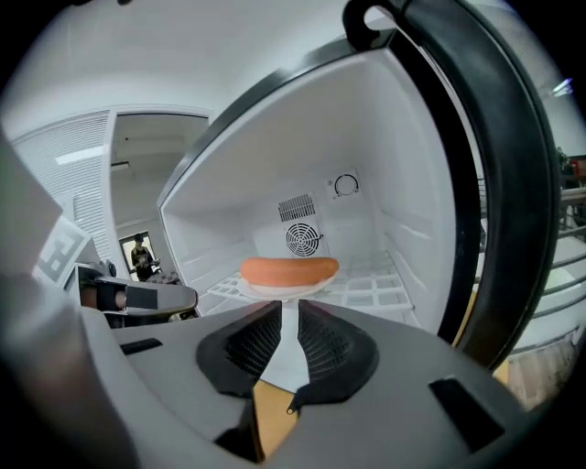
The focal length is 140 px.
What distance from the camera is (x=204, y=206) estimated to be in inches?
10.67

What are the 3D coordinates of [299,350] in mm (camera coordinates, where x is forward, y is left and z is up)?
(271, -21, -283)

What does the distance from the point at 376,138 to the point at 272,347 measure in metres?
0.213

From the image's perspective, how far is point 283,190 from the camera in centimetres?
31.7

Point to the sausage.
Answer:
[288, 270]

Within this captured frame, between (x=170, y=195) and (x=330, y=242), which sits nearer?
(x=170, y=195)

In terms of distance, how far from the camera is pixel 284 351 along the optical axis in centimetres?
27.8

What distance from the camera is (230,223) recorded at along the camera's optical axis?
356 millimetres

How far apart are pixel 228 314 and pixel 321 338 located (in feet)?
0.198

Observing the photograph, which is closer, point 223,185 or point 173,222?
point 223,185

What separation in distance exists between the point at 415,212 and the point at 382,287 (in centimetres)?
10.3

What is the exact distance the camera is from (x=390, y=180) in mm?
124

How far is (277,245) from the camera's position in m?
0.363

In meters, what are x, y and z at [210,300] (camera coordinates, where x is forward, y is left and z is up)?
(0.269, 0.184, -0.157)

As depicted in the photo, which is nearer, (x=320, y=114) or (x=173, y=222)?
(x=320, y=114)

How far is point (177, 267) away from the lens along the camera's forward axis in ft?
0.768

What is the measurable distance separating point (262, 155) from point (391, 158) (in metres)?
0.136

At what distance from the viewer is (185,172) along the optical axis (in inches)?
5.56
